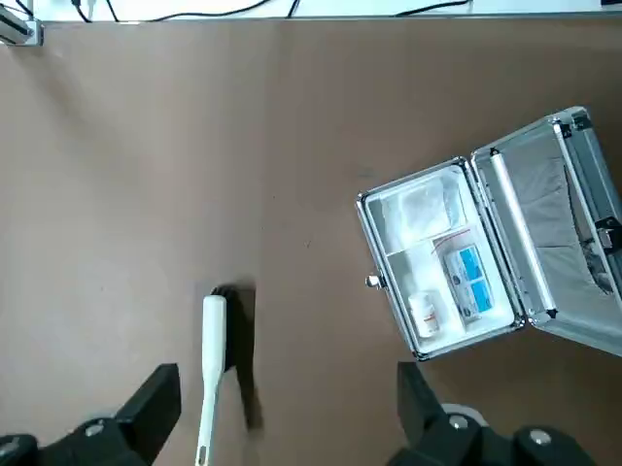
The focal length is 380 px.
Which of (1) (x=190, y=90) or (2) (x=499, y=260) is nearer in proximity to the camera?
(2) (x=499, y=260)

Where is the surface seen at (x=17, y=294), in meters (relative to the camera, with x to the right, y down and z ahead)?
(-0.538, 0.110, 0.683)

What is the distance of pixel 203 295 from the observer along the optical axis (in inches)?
25.93

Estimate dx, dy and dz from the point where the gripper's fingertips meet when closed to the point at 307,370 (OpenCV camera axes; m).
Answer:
(0.000, 0.181, 0.494)

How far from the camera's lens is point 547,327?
0.491 m

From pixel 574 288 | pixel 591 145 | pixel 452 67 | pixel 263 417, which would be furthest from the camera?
pixel 263 417

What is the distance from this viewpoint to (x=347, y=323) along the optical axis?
642 millimetres

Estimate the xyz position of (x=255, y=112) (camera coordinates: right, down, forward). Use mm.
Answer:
(-98, -210, 642)

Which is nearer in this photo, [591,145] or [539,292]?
[591,145]

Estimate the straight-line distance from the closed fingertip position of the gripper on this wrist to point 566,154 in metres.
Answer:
0.350

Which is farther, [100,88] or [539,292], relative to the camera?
[100,88]

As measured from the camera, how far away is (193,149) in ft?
2.138

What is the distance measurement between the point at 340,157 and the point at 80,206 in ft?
1.547

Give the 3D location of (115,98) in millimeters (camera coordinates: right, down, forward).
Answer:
(-348, -241, 659)

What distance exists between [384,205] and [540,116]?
317 millimetres

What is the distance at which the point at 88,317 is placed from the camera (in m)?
0.675

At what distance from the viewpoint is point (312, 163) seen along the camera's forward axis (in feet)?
2.092

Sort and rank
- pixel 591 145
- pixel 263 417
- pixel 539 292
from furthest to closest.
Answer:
pixel 263 417, pixel 539 292, pixel 591 145

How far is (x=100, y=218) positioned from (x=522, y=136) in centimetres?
66.7

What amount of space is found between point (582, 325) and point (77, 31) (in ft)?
2.950

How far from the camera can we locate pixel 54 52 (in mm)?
665

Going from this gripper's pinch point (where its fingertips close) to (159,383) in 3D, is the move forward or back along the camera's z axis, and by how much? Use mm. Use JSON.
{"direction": "back", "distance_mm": 32}

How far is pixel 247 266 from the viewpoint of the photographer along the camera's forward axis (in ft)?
2.137

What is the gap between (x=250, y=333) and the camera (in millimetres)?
655

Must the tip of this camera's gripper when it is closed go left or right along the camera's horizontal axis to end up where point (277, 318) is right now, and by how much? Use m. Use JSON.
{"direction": "left", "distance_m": 0.052}

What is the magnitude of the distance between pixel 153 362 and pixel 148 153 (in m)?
0.371

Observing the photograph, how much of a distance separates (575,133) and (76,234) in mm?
751
